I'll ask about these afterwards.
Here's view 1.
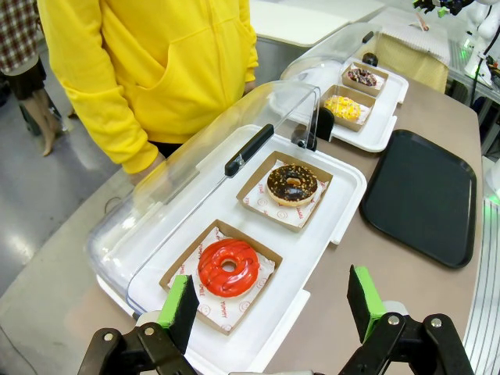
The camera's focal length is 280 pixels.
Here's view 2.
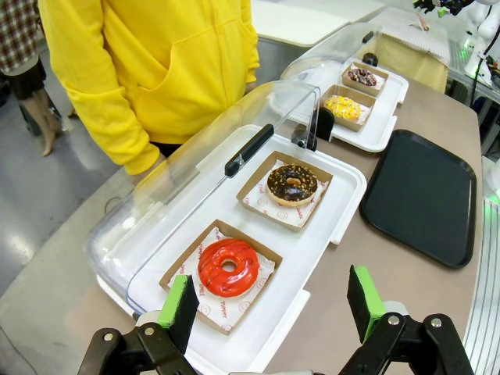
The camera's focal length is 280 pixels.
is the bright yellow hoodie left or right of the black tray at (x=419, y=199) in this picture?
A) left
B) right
A
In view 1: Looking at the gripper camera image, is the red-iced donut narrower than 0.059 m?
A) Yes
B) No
B
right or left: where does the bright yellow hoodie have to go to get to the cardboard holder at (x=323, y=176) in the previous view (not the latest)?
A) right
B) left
A
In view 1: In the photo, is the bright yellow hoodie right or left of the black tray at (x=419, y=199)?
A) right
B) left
B
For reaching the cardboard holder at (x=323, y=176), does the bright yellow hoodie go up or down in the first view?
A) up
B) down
B
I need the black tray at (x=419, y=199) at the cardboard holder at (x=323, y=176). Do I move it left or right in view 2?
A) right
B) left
B
